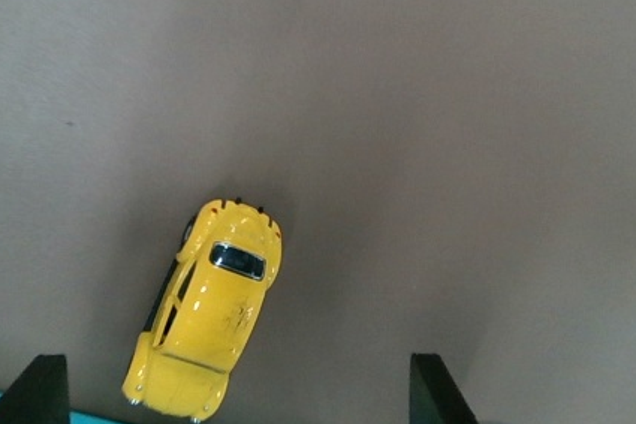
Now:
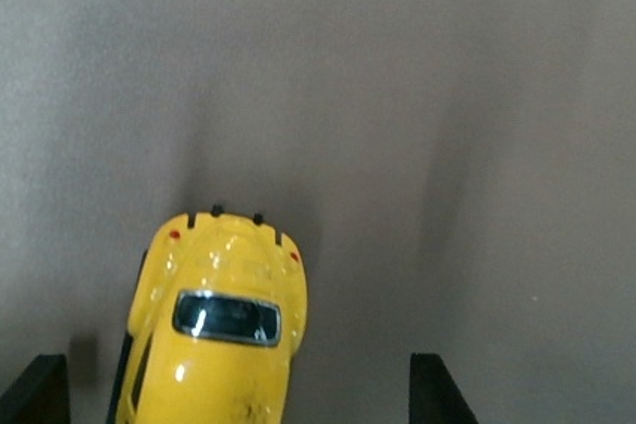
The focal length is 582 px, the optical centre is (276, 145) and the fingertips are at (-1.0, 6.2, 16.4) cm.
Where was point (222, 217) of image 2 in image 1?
[240, 205]
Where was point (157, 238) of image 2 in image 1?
[203, 210]
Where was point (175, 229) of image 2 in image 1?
[214, 207]
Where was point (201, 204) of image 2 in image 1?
[230, 194]
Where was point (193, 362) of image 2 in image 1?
[215, 281]
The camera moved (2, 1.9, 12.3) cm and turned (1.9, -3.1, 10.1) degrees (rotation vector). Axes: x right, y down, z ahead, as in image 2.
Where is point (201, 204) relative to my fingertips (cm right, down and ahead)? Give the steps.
Same point in image 1: (230, 194)
Lens distortion: small
Corrected for the turn = (230, 194) rotated by (-1.9, 3.1, -10.1) degrees = (272, 218)
Parallax in x = 272 - 201 = 71 px
Pixels from centre = 272 - 276 = -4 px
Depth = (focal length · move right - pixels from centre · move ahead) / parallax = (582 · 2 - (-4) · 12.3) / 71 = (1164 - (-49.2)) / 71 = 1213.2 / 71 = 17.1 cm
Right of the camera = (x - centre x) · depth / focal length = (201 - 276) · 17.1 / 582 = -2.2 cm
Down from the camera = (y - centre y) · depth / focal length = (204 - 145) · 17.1 / 582 = 1.7 cm
From the fingertips = (right, down, depth) - fingertips = (-2.2, 1.7, 17.1) - (-1.0, 6.2, 16.4) = (-1.2, -4.5, 0.7) cm
Is that point where the fingertips would close? no
